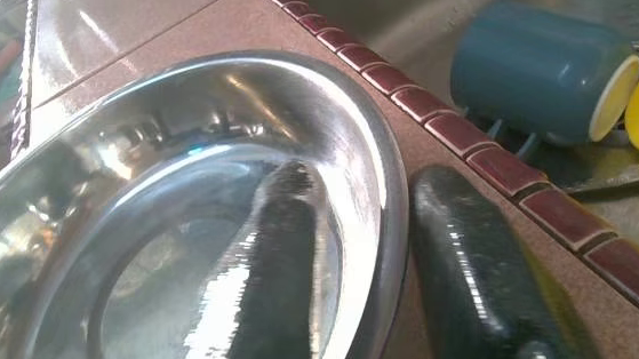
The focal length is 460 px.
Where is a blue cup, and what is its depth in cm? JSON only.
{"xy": [556, 77], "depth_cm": 26.5}
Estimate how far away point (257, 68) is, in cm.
14.1
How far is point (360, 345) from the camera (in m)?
0.071
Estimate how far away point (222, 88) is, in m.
0.152
